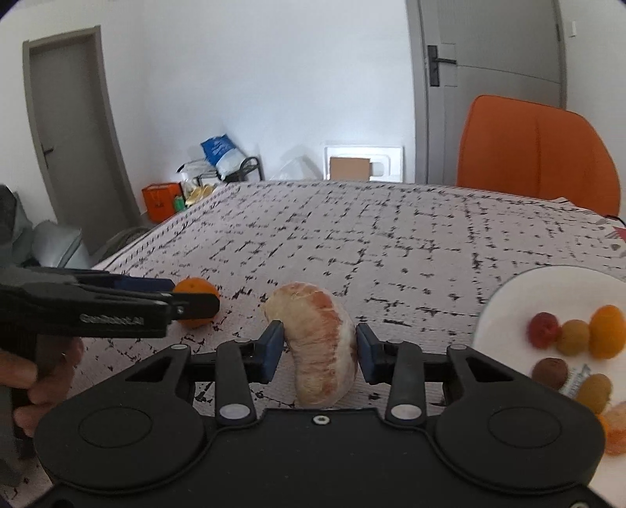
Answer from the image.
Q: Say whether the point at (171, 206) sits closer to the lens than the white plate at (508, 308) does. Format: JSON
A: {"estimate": false}
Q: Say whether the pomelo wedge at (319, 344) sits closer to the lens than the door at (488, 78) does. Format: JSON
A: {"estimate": true}
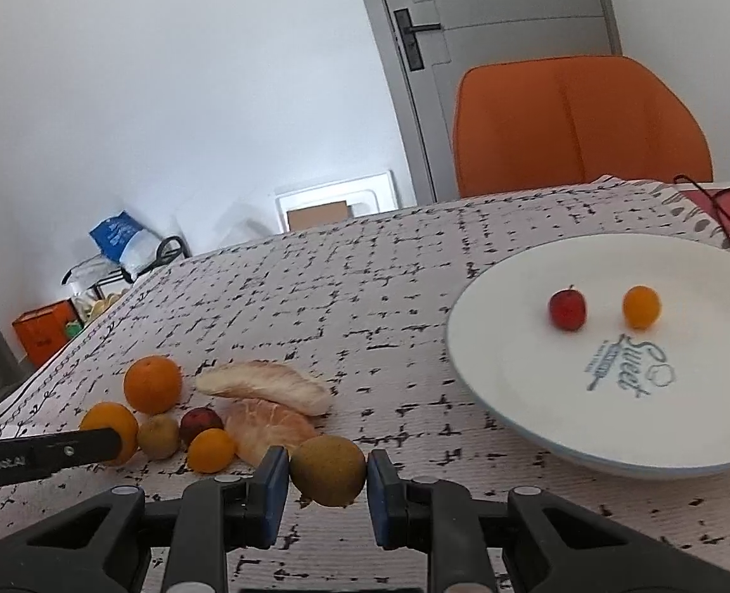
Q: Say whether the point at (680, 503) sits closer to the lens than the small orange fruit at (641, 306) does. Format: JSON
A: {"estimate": true}
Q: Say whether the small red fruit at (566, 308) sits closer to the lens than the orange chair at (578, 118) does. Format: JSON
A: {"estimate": true}
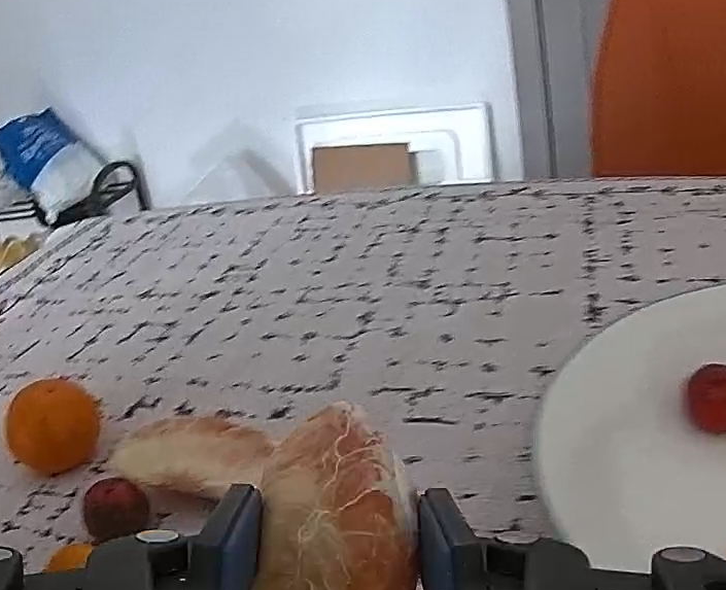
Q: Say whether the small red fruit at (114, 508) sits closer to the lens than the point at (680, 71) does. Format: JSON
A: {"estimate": true}
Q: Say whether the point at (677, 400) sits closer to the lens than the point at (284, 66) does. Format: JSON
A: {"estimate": true}
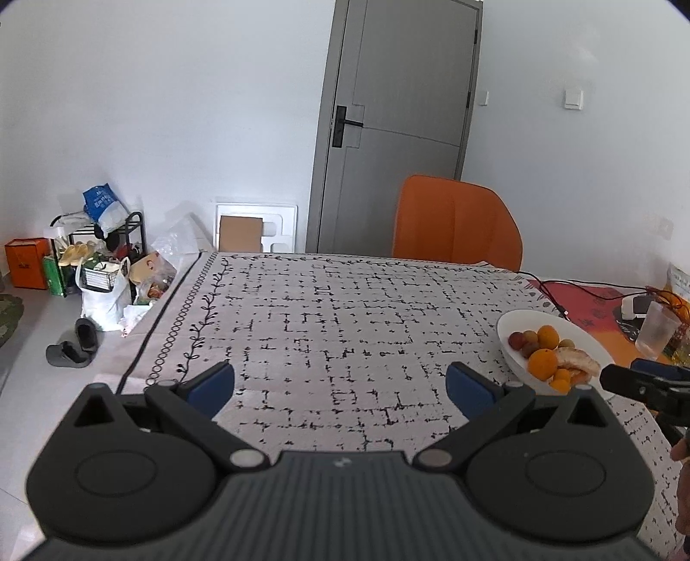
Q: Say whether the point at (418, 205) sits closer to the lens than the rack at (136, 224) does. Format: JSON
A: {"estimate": true}
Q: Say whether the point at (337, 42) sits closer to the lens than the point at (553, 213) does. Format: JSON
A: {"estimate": false}
